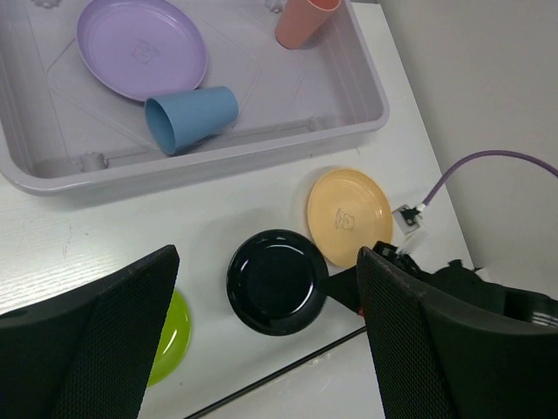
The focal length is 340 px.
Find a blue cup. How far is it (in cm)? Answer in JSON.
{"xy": [180, 118], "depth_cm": 49.1}
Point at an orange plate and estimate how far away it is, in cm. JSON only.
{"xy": [350, 213], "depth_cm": 68.0}
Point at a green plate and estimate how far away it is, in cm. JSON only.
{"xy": [173, 344], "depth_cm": 49.2}
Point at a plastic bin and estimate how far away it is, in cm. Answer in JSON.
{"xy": [71, 134], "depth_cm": 49.6}
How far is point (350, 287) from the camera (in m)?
0.471
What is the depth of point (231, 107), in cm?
55.3
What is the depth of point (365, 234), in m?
0.685
